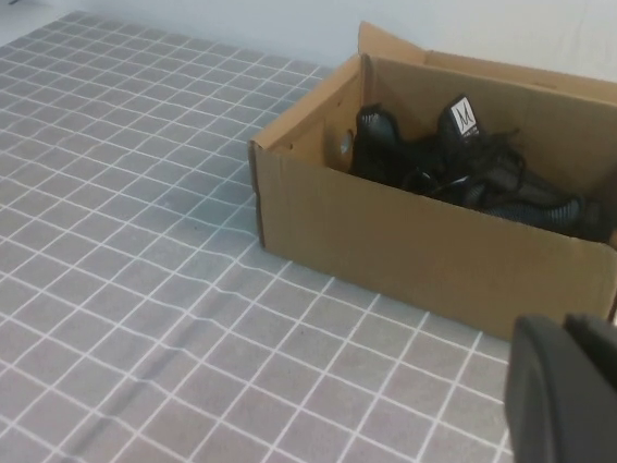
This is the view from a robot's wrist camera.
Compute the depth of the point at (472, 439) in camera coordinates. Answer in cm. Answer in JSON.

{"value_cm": 47.7}

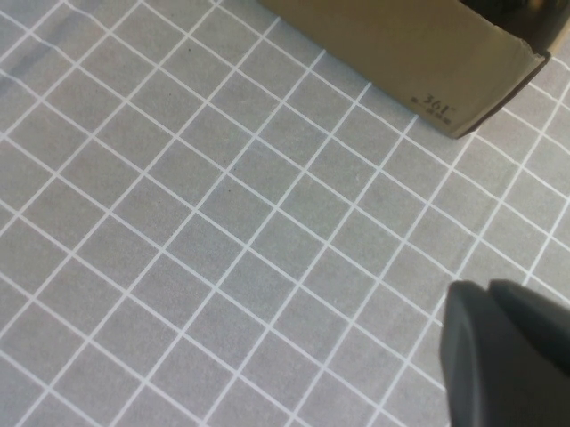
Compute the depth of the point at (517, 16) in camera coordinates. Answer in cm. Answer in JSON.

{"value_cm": 47.2}

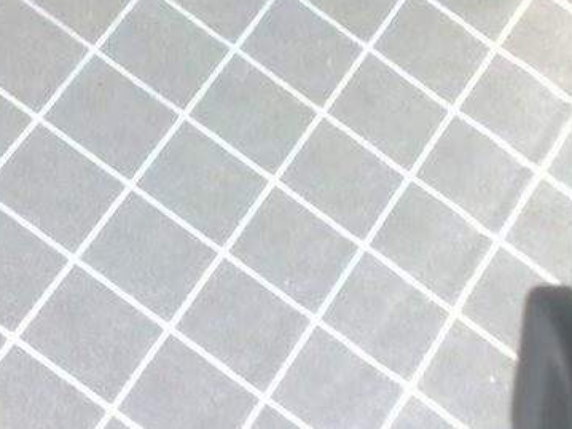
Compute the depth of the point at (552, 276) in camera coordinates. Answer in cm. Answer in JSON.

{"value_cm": 43.3}

